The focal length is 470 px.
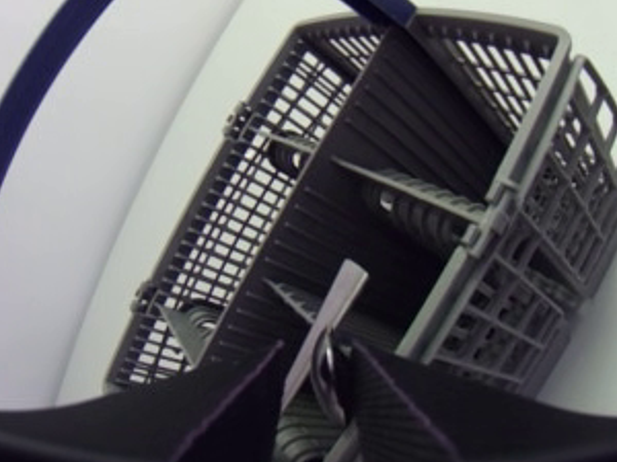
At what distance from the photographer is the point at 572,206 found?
133 mm

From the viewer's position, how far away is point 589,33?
22.3 centimetres

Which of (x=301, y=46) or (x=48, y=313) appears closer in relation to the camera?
(x=301, y=46)

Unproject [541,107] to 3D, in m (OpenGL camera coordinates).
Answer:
(0.060, 0.032, -0.106)

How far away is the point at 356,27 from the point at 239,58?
420mm

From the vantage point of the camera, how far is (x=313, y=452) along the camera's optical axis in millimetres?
153

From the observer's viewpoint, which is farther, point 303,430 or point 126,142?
point 126,142

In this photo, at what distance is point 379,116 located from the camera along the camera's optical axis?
0.556 feet

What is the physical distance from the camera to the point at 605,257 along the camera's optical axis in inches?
6.61

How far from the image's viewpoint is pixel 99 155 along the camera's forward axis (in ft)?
2.043

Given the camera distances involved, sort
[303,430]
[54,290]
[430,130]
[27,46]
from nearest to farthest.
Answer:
[303,430] < [430,130] < [27,46] < [54,290]

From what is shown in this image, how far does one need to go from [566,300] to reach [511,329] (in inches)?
1.62

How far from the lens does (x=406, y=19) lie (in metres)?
0.152

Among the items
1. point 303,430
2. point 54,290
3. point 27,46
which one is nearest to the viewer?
point 303,430

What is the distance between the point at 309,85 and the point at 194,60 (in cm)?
52.0

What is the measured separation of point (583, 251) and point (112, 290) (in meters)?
0.578

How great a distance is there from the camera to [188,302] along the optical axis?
22.5 centimetres

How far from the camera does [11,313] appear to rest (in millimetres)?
590

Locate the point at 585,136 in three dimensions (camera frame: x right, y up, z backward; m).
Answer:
(0.083, 0.029, -0.121)

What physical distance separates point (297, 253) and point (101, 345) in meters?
0.486

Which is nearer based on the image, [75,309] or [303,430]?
[303,430]

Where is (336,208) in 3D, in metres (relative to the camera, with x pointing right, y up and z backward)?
(0.010, 0.009, -0.175)

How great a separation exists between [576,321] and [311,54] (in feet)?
0.600
